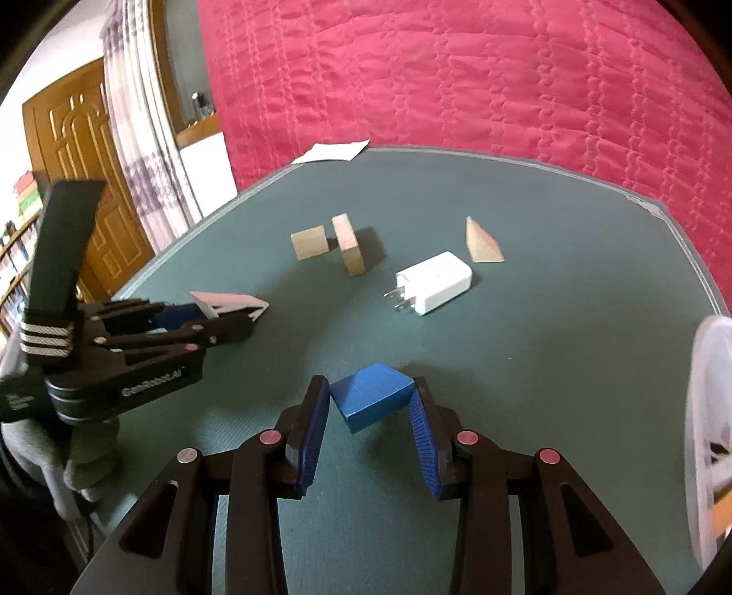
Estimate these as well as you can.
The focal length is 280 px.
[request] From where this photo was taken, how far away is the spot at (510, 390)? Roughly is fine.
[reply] Roughly 0.14 m from the viewpoint.
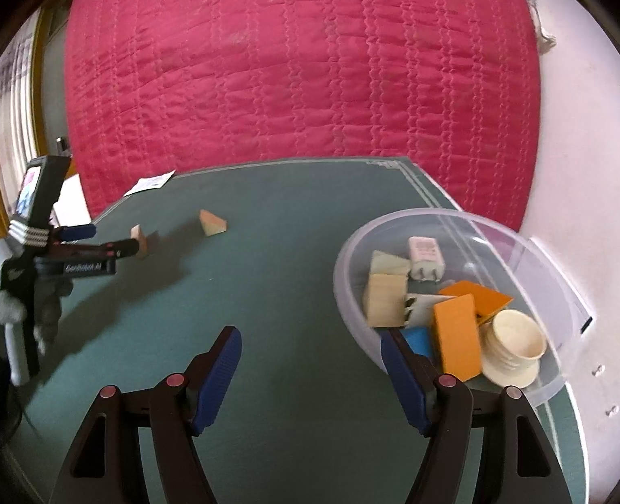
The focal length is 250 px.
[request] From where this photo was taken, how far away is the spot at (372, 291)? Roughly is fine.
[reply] Roughly 0.18 m from the viewpoint.
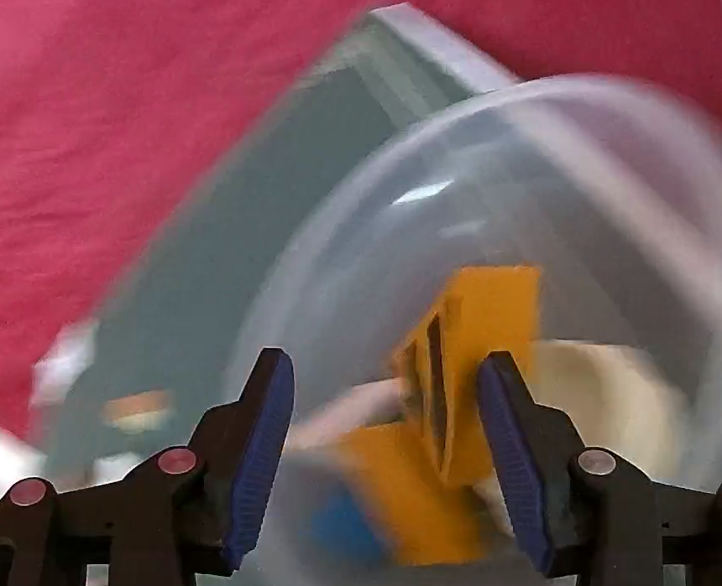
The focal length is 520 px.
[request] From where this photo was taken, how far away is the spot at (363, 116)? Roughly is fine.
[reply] Roughly 0.38 m from the viewpoint.
